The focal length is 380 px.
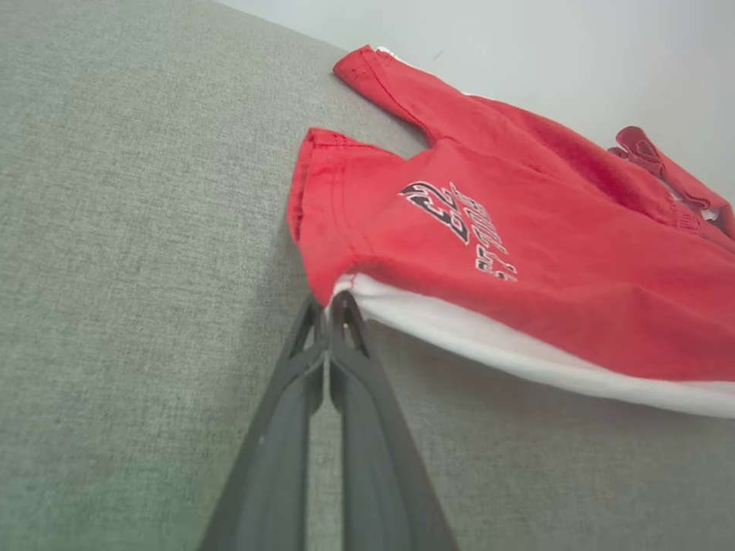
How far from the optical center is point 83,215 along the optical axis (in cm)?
12.7

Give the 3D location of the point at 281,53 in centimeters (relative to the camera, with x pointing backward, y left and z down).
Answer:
(-28.1, 6.6, -17.0)

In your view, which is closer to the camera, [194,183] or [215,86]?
[194,183]

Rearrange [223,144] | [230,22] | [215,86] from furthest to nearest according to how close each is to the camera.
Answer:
1. [230,22]
2. [215,86]
3. [223,144]

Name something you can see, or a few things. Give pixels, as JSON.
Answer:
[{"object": "garment", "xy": [521, 252]}]

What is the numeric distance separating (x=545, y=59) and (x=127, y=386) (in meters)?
0.73

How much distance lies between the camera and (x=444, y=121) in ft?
0.94

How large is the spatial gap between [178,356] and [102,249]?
50 mm

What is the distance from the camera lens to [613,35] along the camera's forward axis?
61.3 cm

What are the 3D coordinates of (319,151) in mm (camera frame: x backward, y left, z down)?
(-205, 26, -69)

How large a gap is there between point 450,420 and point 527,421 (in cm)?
4.2

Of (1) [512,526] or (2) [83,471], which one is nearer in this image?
(2) [83,471]

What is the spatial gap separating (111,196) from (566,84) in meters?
0.74

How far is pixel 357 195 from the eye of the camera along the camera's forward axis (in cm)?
18.5

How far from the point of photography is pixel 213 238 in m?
0.15

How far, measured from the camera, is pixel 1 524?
75 mm

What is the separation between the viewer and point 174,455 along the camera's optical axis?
101 millimetres

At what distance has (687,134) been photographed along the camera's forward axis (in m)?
0.78
